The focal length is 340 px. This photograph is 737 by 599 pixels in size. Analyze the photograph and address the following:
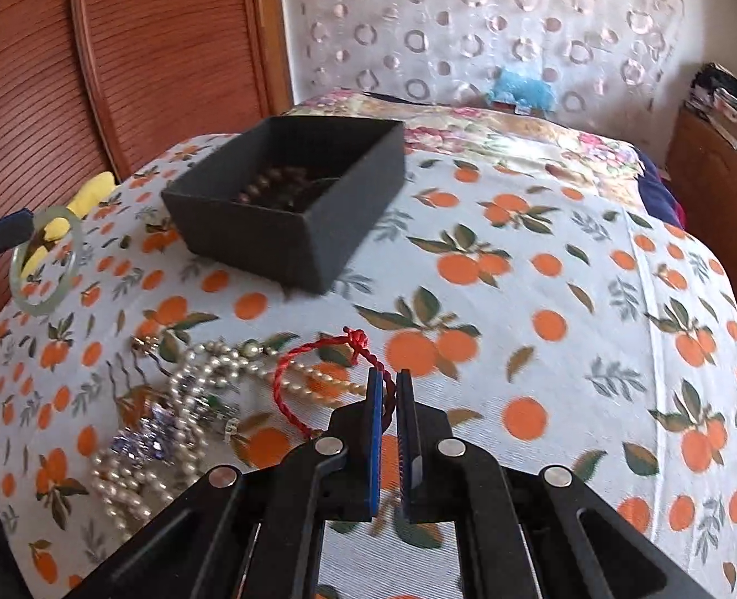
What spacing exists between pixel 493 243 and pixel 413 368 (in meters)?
0.105

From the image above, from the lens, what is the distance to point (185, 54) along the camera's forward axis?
0.765 m

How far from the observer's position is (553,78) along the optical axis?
1400mm

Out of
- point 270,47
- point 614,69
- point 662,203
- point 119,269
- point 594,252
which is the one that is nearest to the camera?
point 594,252

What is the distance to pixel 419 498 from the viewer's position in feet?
0.219

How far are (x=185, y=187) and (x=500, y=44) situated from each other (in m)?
1.986

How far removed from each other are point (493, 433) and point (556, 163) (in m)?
1.043

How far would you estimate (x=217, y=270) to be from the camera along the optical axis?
8.58 inches

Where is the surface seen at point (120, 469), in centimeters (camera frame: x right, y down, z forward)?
(-12.1, 8.1, 11.5)

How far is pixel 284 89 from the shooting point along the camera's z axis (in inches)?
76.42

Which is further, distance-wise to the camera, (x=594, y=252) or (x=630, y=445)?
(x=594, y=252)

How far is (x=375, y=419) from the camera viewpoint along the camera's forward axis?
0.300 feet

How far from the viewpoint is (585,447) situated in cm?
12.0

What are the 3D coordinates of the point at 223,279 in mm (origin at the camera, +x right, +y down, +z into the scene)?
(-96, -13, 211)

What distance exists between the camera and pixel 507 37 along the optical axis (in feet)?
4.430

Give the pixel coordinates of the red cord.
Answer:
(325, 366)

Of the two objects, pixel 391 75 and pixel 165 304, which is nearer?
pixel 165 304

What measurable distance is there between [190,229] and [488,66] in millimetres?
2003
